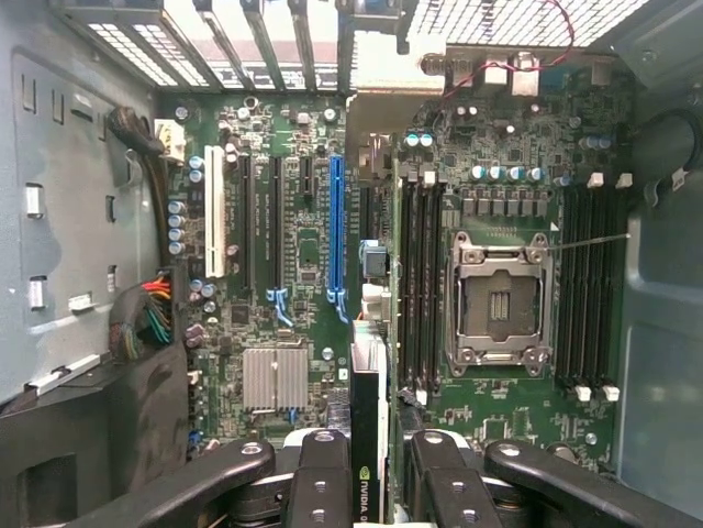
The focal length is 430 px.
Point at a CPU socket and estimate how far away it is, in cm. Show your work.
Location: (499, 285)
Endpoints: (498, 246), (498, 365)
Size in the image = 365 - 246 = 119 px
Actual size: about 8.4 cm
Distance from the camera = focal length * actual size / size in the image = 430 * 8.4 / 119 = 30.4 cm
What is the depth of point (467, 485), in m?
0.083
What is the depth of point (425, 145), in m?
0.292
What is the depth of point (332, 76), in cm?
26.2
